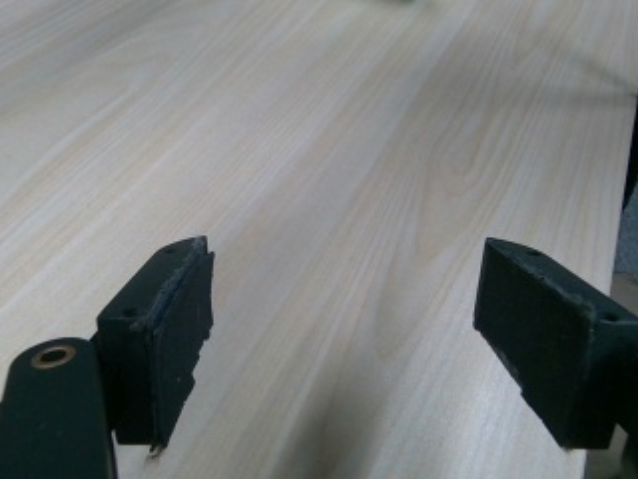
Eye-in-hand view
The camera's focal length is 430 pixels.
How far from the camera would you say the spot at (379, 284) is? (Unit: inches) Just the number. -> 6.4
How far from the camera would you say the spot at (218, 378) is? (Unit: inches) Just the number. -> 5.4
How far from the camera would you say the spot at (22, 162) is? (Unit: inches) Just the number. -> 7.0
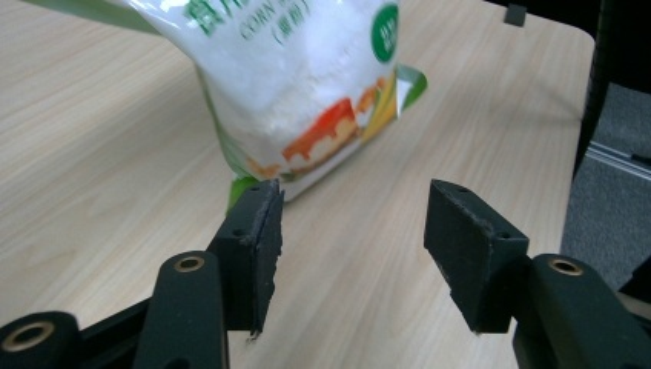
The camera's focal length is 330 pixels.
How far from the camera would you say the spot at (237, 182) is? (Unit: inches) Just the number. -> 8.2
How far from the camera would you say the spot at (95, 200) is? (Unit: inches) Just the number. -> 8.0
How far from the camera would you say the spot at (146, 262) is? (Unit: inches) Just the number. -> 7.2
